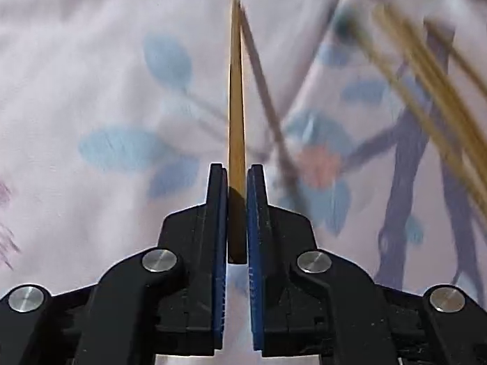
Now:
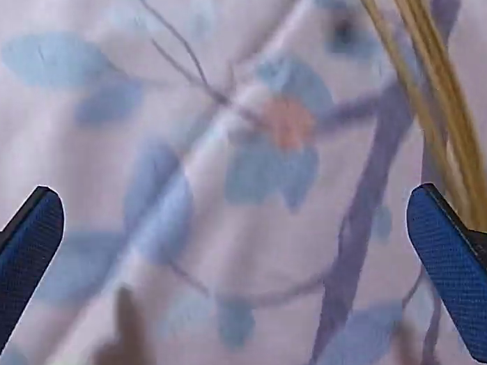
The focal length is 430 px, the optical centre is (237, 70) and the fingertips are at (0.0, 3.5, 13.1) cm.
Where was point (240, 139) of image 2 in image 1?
[282, 185]
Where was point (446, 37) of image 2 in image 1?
[445, 63]
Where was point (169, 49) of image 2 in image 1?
[213, 126]
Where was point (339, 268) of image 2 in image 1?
[383, 273]
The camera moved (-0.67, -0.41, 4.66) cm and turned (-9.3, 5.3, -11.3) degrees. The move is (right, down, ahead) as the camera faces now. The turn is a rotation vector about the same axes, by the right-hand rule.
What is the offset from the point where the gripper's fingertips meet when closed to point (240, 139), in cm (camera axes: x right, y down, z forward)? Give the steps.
Match in image 1: (282, 185)
Lens distortion: too large to triangulate
Depth by eye ≈ 18.7 cm
Right of the camera = (x − centre x) × depth / focal length = (240 − 237) × 18.7 / 430 = 0.1 cm
Down from the camera = (y − centre y) × depth / focal length = (139 − 70) × 18.7 / 430 = 3.0 cm
From the fingertips = (right, down, depth) − fingertips = (0.1, 3.0, 18.7) − (0.0, 3.5, 13.1) = (0.1, -0.5, 5.6) cm
Between the fingers? no
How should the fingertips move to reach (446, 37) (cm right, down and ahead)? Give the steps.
Match in image 1: (445, 63)
Lens distortion: noticeable, but triangulation still works here
Corrected for the turn = (445, 63) rotated by (9.3, -5.3, 11.3) degrees = (404, 31)
Disparity in x = 404 − 446 = -42 px
Pixels from centre = 404 − 237 = 167 px
Depth = (focal length × move right − pixels from centre × move ahead) / disparity = (430 × (-0.67) − 167 × 4.66) / (-42) = (-288.1 − 778.22) / (-42) = -1066.32 / (-42) = 25.4 cm
Right of the camera ≈ 13.4 cm
Down from the camera ≈ -2.1 cm
From the fingertips = (right, down, depth) − fingertips = (13.4, -2.1, 25.4) − (0.0, 3.5, 13.1) = (13.4, -5.6, 12.3) cm
Between the fingers? no
